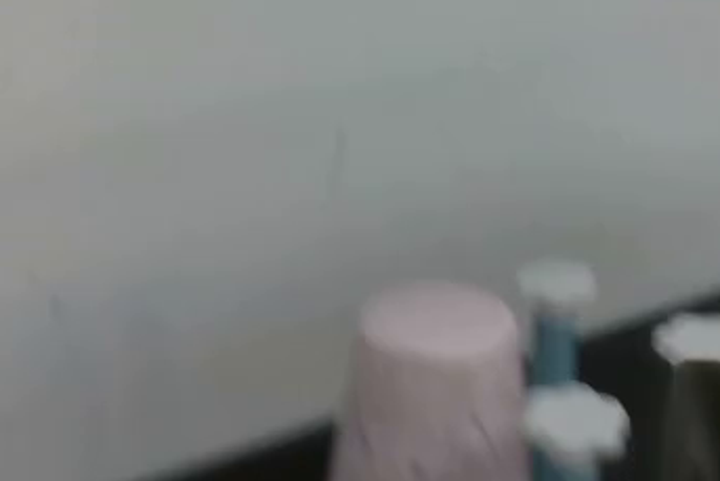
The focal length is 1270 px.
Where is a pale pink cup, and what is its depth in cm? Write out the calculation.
Position in the image: (429, 467)
Edges: (339, 428), (521, 428)
Size in pixels = 521 - 339 = 182 px
Physical size: about 6.9 cm
Distance = focal length * physical size / size in pixels = 1270 * 6.9 / 182 = 48.1 cm
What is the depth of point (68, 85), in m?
0.560
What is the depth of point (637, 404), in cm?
71.6
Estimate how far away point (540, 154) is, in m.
0.718
